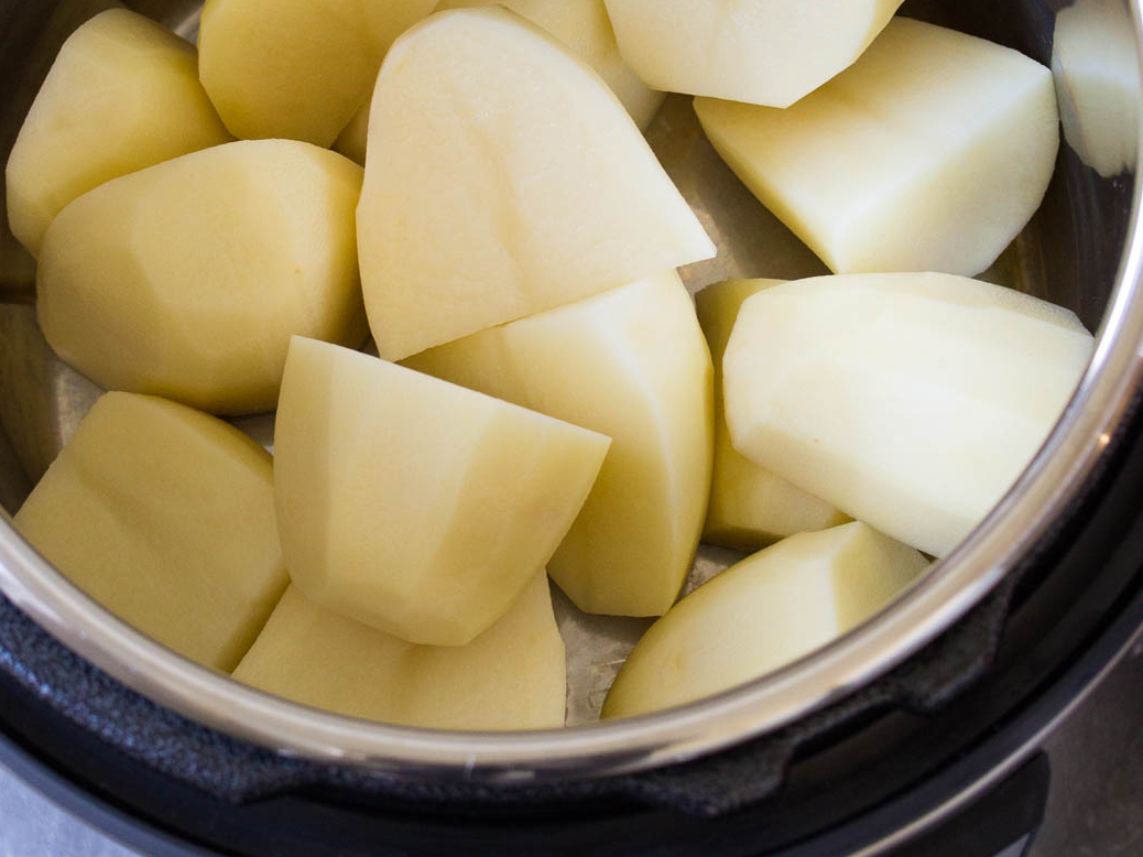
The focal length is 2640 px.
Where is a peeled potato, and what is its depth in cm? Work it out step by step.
Location: (902, 393)
Opposite edges: (728, 389), (1068, 397)
Apparent size = √((1068 - 728)² + (397 - 389)²) = 340 px
Physical size ≈ 6.0 cm
Depth = focal length · physical size / apparent size = 2640 · 6.0 / 340 = 46.6 cm
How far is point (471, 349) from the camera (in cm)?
48.9
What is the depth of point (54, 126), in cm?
50.0
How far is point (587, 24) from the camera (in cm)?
52.1
